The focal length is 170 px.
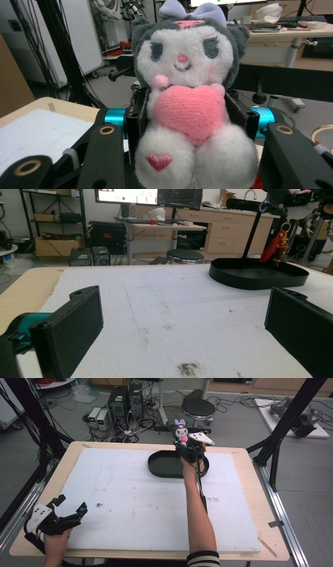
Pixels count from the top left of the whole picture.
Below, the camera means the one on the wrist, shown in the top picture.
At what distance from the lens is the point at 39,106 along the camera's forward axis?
536 millimetres

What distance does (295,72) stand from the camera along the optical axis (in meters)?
0.136

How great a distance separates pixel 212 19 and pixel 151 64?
45 mm

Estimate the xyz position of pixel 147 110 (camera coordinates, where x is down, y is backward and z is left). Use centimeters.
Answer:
(0.8, -8.7, 0.9)

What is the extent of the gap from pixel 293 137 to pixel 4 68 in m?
1.967

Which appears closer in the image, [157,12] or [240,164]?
[240,164]

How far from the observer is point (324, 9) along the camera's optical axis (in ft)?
5.754

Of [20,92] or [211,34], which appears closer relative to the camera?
[211,34]

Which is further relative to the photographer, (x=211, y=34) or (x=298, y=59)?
(x=298, y=59)

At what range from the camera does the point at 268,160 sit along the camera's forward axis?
0.069 m

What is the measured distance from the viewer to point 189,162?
6.8 centimetres

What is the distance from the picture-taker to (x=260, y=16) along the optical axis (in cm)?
138.5

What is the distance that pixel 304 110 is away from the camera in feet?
4.602

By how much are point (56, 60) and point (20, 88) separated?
0.408 m

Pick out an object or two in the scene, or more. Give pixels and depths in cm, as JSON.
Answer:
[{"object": "plush toy", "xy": [187, 98], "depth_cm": 7.5}]

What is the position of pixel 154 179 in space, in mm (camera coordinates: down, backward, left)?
(34, -68, 5)

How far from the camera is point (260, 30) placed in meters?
1.142

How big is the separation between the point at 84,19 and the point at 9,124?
1928 millimetres
